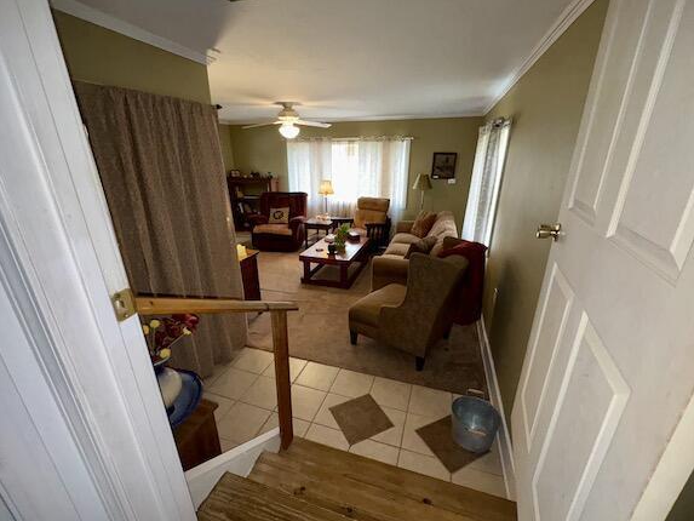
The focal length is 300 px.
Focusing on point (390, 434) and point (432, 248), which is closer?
point (390, 434)

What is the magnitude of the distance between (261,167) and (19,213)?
22.5 ft

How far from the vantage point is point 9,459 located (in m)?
0.43

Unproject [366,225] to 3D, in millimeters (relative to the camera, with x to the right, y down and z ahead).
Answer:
(334, -587, 5200)

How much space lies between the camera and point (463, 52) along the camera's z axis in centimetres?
207

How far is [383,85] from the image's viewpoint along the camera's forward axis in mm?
3037

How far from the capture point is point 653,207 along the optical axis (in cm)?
54

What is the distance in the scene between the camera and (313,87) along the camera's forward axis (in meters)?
3.15

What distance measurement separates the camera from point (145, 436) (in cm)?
58

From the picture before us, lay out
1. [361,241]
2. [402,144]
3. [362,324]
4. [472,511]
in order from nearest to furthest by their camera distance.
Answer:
[472,511], [362,324], [361,241], [402,144]

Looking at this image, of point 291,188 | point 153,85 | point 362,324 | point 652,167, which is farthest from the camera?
point 291,188

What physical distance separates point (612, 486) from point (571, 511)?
0.66 feet

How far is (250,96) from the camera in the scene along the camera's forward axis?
11.7ft

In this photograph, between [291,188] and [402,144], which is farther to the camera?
[291,188]

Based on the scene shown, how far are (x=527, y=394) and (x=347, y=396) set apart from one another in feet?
4.32

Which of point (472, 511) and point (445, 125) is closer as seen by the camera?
point (472, 511)

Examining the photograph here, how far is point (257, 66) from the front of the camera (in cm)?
236

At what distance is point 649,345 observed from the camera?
0.49m

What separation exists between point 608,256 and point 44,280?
3.37 ft

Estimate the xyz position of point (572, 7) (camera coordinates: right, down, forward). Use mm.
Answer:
(1050, -1175, 1436)

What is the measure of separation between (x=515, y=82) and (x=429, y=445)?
2964 mm

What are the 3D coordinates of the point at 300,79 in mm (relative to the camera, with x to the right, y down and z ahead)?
(-423, -1655, 2798)

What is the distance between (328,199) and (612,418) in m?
6.04
